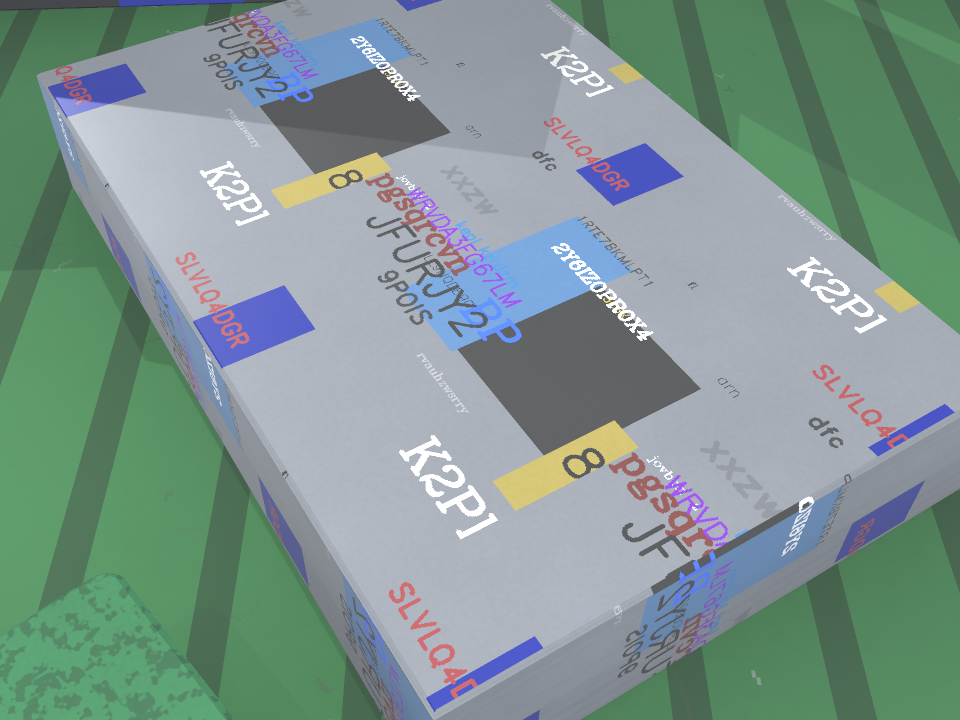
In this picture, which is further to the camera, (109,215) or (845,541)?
(109,215)

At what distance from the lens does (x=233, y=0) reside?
309 millimetres

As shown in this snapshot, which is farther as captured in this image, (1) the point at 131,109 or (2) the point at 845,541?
(1) the point at 131,109

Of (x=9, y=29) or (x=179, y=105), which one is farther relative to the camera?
(x=9, y=29)

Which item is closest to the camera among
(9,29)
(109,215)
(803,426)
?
(803,426)

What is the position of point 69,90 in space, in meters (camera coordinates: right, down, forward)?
(-0.084, -0.055, 0.230)

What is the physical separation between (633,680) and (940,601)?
56 mm

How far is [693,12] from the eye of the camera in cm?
31.1

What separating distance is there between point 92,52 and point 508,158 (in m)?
0.137

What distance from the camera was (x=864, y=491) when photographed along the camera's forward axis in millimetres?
175

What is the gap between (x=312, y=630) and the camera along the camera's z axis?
0.603 ft

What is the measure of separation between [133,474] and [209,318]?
0.120 ft

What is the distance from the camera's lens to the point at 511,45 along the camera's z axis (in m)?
0.243

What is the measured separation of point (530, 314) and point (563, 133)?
5.1cm

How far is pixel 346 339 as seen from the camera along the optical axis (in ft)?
0.607

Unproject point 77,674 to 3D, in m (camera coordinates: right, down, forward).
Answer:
(-0.053, 0.042, 0.149)

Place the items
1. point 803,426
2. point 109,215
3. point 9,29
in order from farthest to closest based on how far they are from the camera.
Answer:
point 9,29 > point 109,215 > point 803,426

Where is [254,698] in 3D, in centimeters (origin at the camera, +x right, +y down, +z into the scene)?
(-3.5, 5.3, 17.6)

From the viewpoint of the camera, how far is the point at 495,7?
25.4 cm

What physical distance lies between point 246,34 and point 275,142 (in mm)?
39

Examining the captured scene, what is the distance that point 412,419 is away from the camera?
174 millimetres

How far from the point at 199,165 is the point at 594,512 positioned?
105 mm

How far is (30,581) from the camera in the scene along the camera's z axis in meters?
0.189
